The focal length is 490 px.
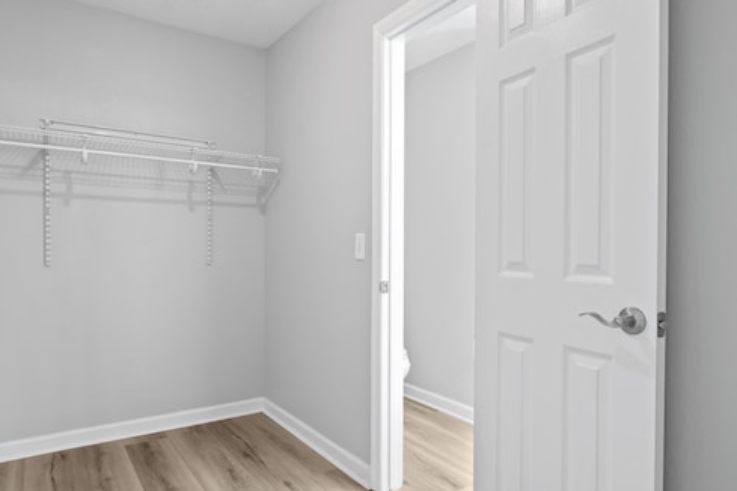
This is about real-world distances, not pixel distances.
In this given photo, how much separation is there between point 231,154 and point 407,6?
1.48 meters

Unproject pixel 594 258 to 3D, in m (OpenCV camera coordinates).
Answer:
(0.60, 0.03, 1.29)

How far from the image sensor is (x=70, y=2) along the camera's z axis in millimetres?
2784

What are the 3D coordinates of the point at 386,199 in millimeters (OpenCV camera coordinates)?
(84, -209, 2249)

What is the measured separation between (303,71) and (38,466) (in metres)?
2.55

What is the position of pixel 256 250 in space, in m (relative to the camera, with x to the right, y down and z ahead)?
(-0.76, 0.04, 3.38)

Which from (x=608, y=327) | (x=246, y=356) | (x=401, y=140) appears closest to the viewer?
(x=608, y=327)

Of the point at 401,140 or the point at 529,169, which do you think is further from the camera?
the point at 401,140

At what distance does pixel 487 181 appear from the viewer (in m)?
1.63

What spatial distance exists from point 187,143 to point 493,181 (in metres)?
2.20

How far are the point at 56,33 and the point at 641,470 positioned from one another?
10.9 feet

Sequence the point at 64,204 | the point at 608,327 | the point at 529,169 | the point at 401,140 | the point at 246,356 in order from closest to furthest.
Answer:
the point at 608,327, the point at 529,169, the point at 401,140, the point at 64,204, the point at 246,356

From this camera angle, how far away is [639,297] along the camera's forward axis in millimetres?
1180

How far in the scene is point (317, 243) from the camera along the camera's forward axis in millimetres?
2783

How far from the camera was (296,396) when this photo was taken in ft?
9.77

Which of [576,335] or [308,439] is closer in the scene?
[576,335]

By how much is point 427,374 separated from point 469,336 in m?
0.52

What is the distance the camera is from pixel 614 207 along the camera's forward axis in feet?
4.08

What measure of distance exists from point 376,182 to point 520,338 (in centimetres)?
105

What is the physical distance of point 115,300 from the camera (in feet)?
9.50

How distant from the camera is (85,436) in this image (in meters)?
2.77

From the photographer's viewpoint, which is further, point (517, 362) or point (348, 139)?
point (348, 139)

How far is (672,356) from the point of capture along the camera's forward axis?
1.22 meters
